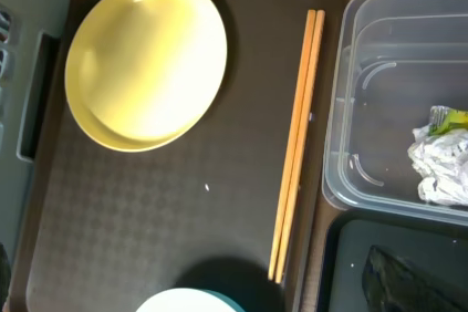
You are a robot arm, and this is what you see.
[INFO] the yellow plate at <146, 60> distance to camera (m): 0.38
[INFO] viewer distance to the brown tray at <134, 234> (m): 0.36
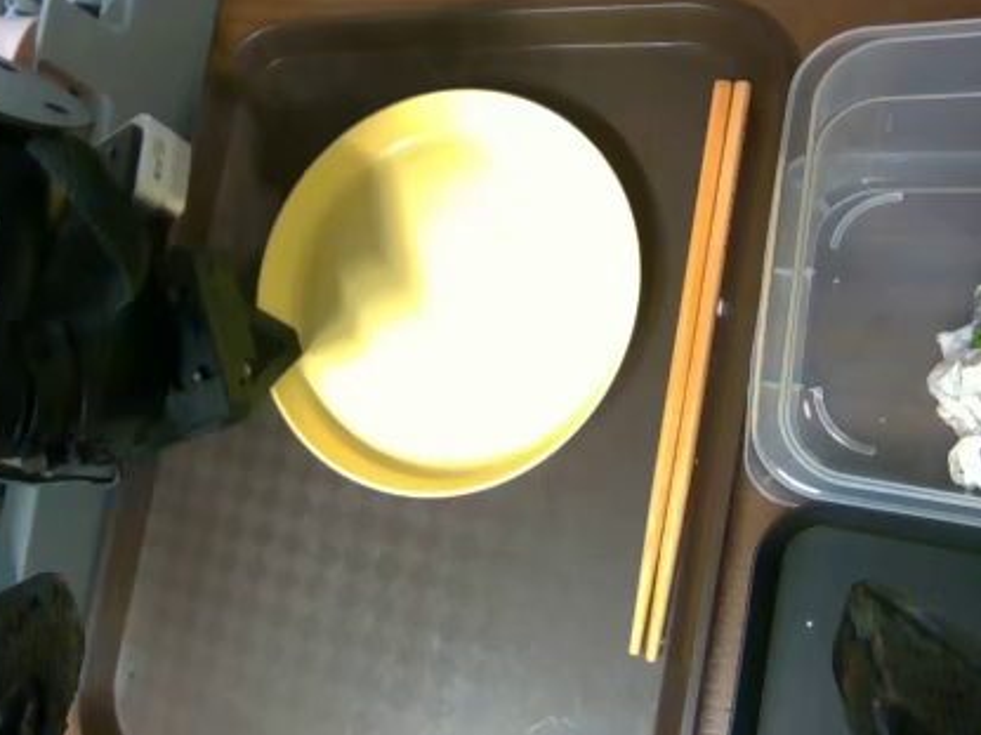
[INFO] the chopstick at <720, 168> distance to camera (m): 0.32
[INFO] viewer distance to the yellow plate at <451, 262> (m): 0.36
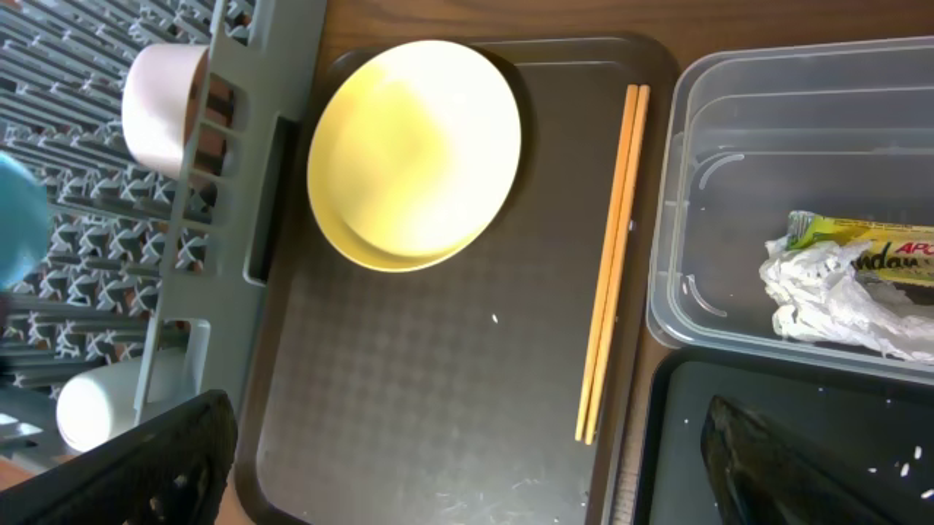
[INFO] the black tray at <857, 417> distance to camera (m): 0.25
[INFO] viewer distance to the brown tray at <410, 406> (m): 0.35
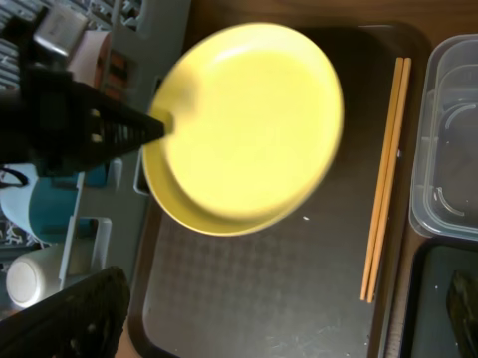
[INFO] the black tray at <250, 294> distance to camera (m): 0.35
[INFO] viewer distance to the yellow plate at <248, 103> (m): 0.30
